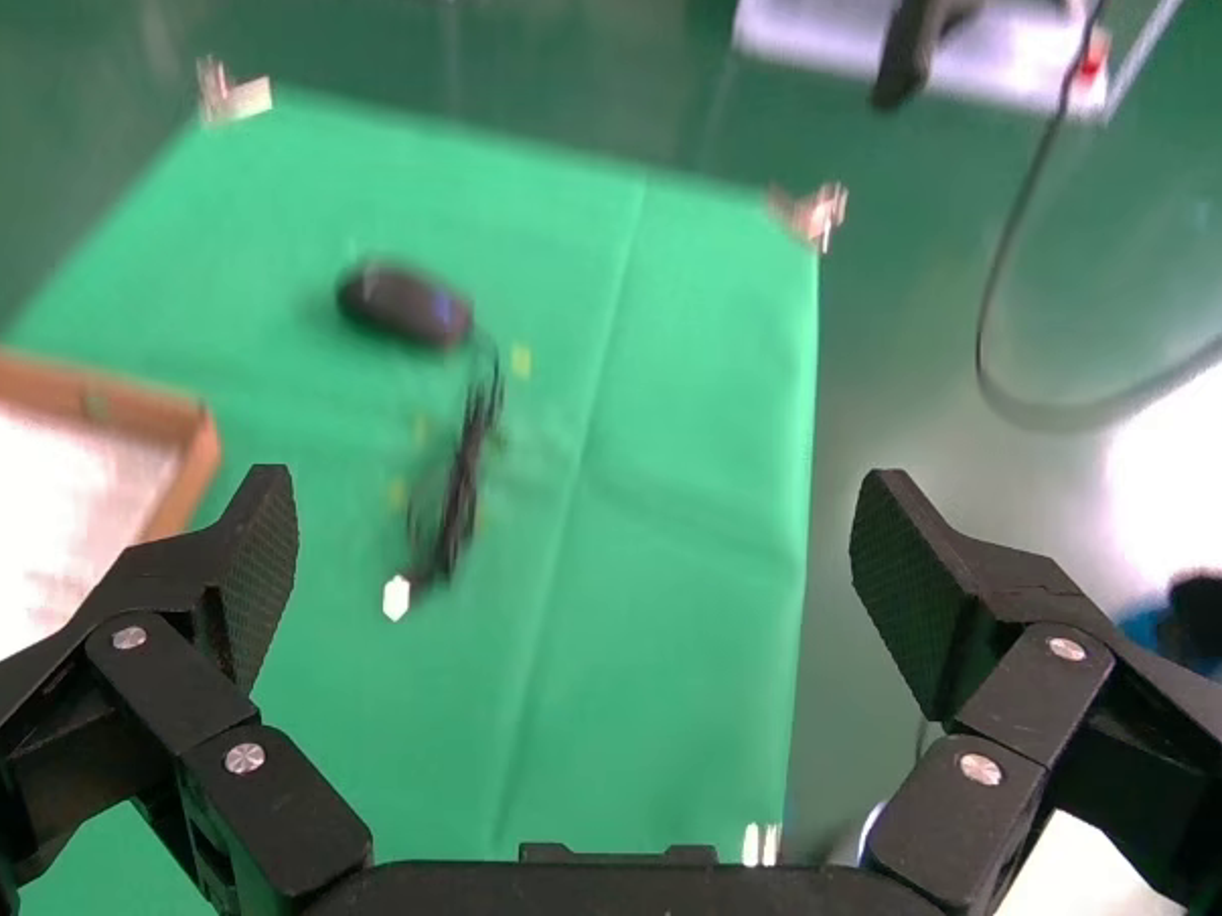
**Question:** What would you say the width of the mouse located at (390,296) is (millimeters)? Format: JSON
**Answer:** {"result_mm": 50}

